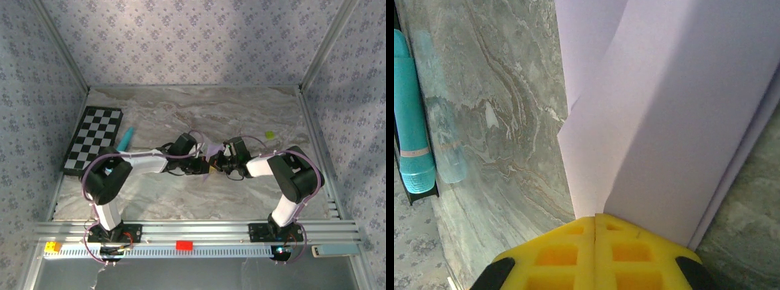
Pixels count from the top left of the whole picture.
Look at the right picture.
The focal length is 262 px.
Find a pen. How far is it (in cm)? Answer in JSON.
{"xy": [408, 123], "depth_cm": 36.7}
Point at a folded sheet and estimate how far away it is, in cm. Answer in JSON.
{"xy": [678, 102], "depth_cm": 6.1}
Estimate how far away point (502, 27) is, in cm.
12.9
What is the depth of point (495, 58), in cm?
14.3
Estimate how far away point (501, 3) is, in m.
0.124
